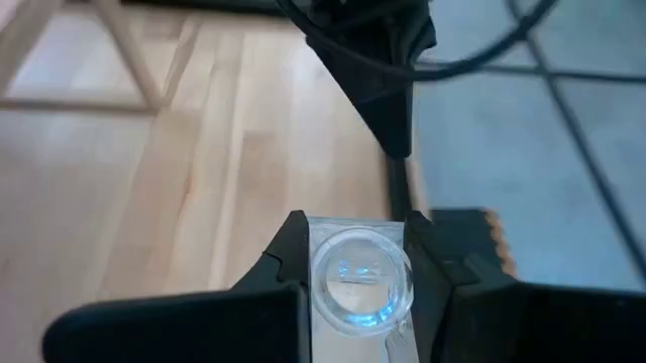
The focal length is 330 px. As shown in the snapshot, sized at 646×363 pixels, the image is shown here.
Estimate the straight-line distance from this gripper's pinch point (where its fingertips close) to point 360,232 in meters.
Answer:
0.003

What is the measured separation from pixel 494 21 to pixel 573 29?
51.3 centimetres

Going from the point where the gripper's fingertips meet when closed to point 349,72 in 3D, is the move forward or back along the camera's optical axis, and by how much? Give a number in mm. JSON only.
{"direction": "forward", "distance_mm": 68}

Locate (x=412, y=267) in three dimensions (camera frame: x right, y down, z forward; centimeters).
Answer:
(2.4, 2.3, 8.5)

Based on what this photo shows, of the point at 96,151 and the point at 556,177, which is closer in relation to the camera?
the point at 96,151

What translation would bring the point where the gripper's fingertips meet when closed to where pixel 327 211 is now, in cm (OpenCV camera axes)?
(-0.5, 1.0, 19.8)

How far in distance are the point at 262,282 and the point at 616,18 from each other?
10.120 feet

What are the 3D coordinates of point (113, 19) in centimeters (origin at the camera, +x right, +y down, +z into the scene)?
(-16.6, -12.9, 25.8)

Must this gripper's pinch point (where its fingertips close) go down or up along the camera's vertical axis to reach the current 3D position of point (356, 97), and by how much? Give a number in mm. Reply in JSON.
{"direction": "up", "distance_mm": 66}

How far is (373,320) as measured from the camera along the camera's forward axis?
100 mm

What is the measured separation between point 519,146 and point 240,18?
1.50 meters

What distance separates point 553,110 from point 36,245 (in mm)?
2052

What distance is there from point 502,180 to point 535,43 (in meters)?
1.11

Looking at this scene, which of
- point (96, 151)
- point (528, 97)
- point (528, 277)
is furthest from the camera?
point (528, 97)

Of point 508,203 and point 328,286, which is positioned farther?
point 508,203

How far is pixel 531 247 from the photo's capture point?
4.138 feet

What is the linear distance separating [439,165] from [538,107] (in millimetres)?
736

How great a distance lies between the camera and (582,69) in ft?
6.14

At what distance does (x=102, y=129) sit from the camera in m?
0.33

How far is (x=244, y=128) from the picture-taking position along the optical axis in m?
0.34

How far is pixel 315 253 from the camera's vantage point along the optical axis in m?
0.11

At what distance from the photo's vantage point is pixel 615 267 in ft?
4.13

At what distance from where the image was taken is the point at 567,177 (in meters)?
1.46

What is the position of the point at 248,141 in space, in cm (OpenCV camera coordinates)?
(-7.5, -4.1, 33.7)

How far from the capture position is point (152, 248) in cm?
27.5

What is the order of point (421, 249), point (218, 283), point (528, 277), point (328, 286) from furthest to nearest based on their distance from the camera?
point (528, 277), point (218, 283), point (328, 286), point (421, 249)

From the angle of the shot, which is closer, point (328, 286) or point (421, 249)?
point (421, 249)
